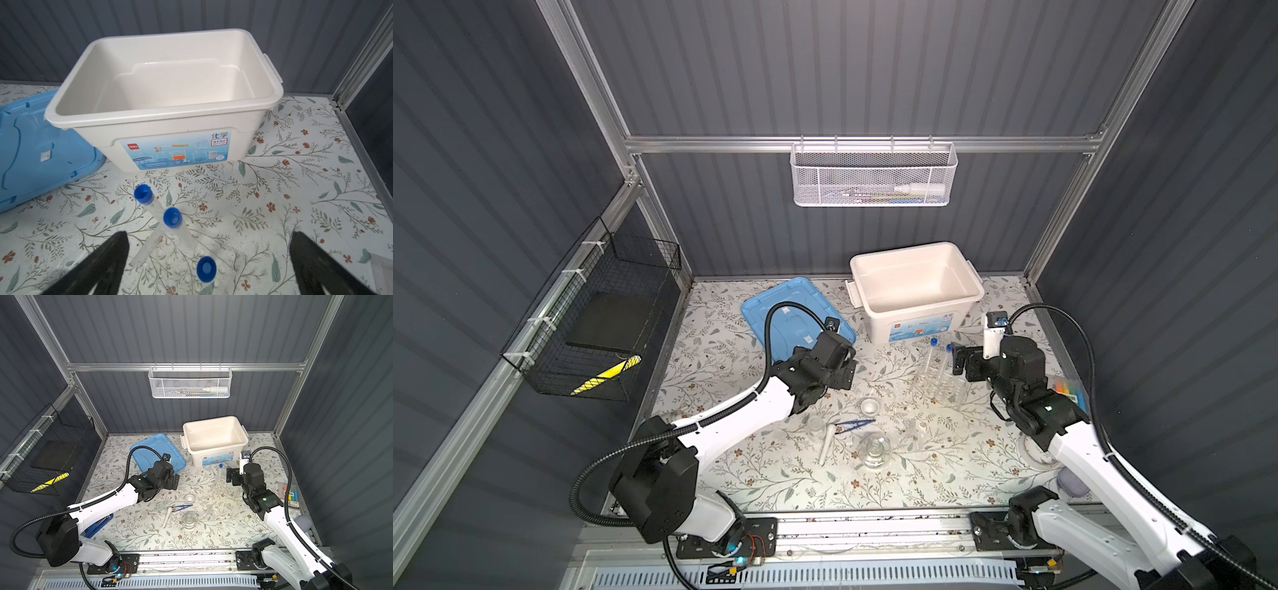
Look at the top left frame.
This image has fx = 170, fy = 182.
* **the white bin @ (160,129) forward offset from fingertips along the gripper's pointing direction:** 16 centimetres.
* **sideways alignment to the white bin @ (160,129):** 7 centimetres left.
